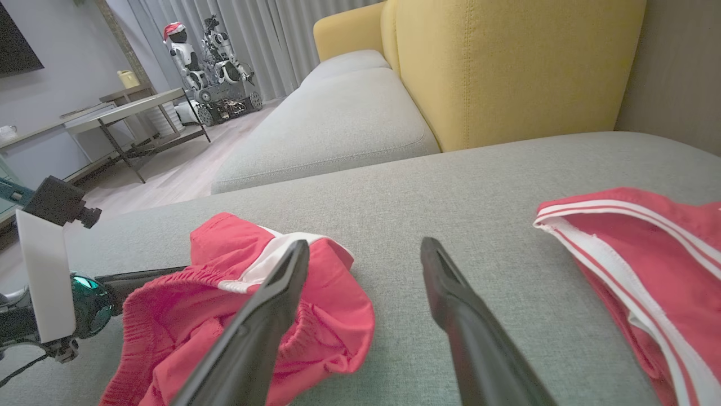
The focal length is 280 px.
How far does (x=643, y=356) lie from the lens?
5.95 inches

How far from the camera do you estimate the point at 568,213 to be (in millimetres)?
195

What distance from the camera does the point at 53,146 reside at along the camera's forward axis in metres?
1.812

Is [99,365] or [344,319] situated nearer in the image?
[344,319]

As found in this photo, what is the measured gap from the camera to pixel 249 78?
120.28 inches

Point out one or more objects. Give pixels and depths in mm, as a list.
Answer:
- yellow backrest [506,68]: 444 mm

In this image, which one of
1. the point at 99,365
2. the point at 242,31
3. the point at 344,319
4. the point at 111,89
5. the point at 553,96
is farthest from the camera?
the point at 242,31

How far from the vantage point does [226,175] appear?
654 millimetres

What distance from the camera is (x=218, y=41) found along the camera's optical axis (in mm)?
2867

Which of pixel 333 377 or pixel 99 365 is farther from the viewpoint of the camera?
pixel 99 365

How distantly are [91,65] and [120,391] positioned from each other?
11.910 ft

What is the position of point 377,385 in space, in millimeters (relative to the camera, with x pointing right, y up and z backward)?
(10, -101, -173)

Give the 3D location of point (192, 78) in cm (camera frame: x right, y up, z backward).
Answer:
(-190.3, 166.2, -307.7)

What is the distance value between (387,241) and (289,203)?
6.65 inches

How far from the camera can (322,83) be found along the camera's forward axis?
49.35 inches

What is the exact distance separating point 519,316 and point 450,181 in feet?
0.625

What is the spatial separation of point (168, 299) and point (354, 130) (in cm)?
55.4

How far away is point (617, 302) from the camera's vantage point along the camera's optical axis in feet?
0.573
